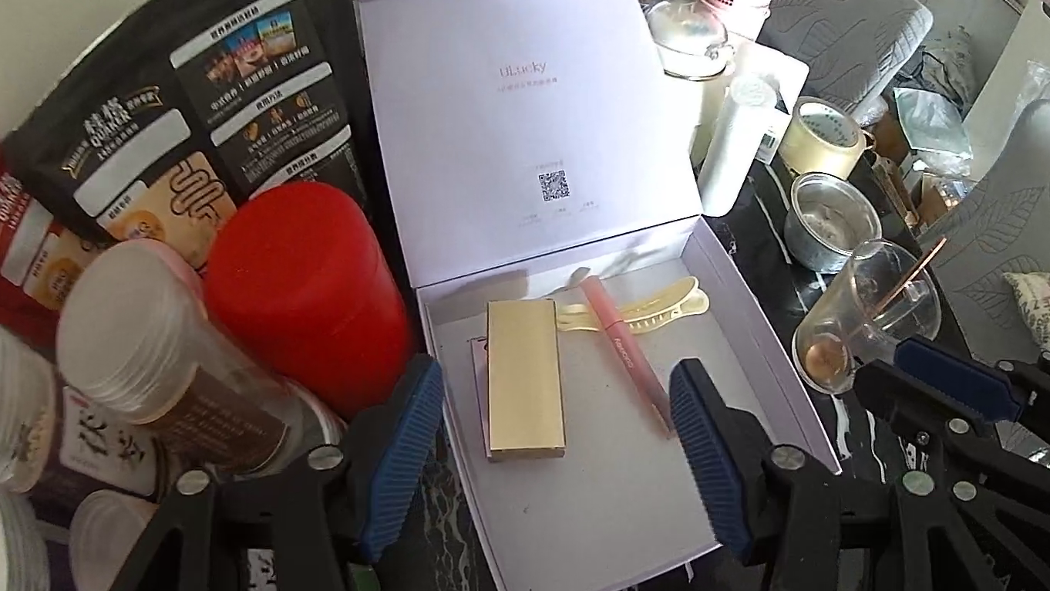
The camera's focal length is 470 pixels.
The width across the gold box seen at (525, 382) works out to 1.7 in.
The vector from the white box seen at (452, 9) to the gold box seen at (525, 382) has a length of 10.7 in.
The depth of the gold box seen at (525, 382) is 10.9 in.
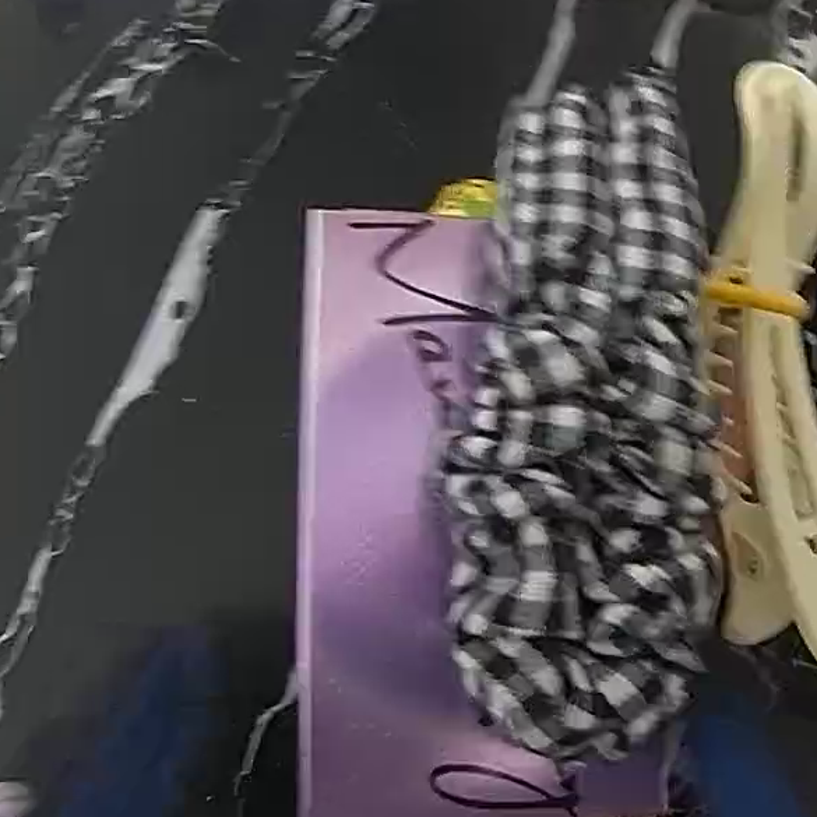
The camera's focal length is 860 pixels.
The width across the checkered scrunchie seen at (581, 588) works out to 1.1 in.
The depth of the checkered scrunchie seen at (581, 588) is 3.6 in.
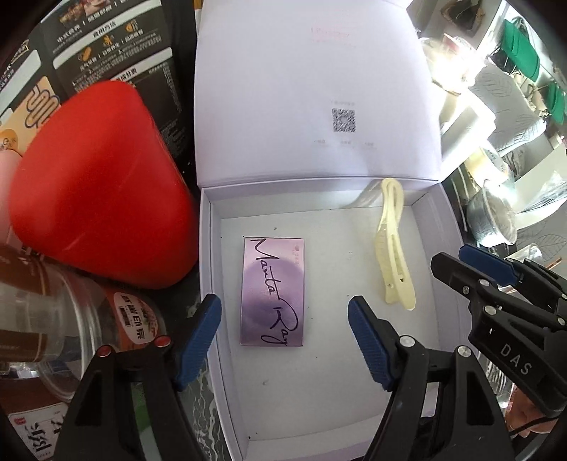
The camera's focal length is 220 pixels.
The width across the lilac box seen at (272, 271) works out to 1.9 in.
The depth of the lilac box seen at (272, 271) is 6.8 in.
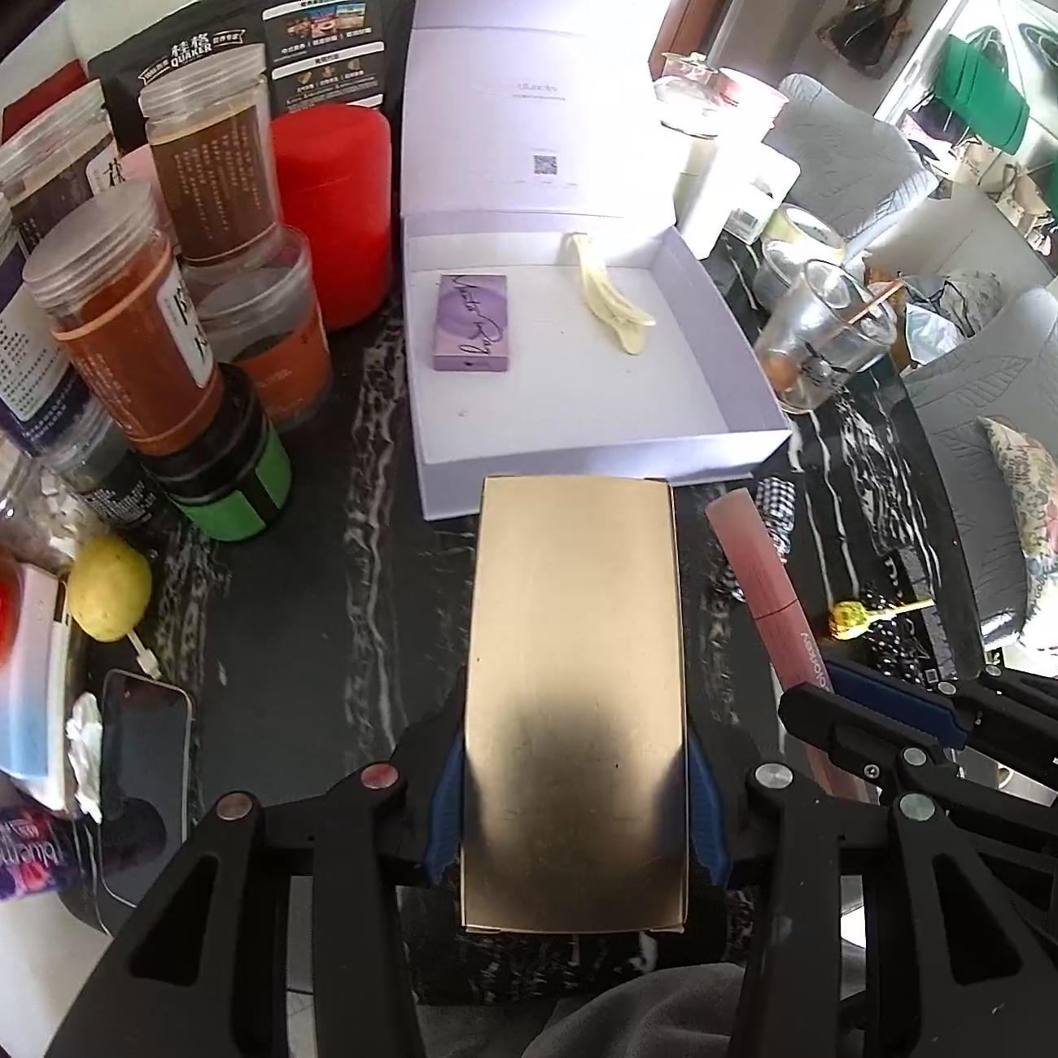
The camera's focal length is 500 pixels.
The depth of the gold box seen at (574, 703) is 3.7 in.
